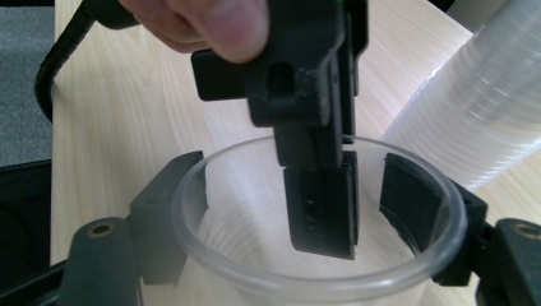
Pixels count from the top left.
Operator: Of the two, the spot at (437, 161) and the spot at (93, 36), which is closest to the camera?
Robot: Looking at the spot at (437, 161) and the spot at (93, 36), what sits nearer the lens is the spot at (437, 161).
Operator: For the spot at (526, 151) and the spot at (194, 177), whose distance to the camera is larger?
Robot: Between the spot at (526, 151) and the spot at (194, 177), the one lying at greater depth is the spot at (526, 151).
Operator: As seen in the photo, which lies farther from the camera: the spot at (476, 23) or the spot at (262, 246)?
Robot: In this photo, of the spot at (476, 23) and the spot at (262, 246), the more distant one is the spot at (476, 23).
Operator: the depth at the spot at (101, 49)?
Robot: In this image, the depth of the spot at (101, 49) is roughly 0.269 meters.
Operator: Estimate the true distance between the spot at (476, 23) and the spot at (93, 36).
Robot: Going straight from the spot at (476, 23) to the spot at (93, 36) covers 1.815 meters.
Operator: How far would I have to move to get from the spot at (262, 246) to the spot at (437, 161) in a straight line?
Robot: As the crow flies, the spot at (262, 246) to the spot at (437, 161) is 0.120 meters.
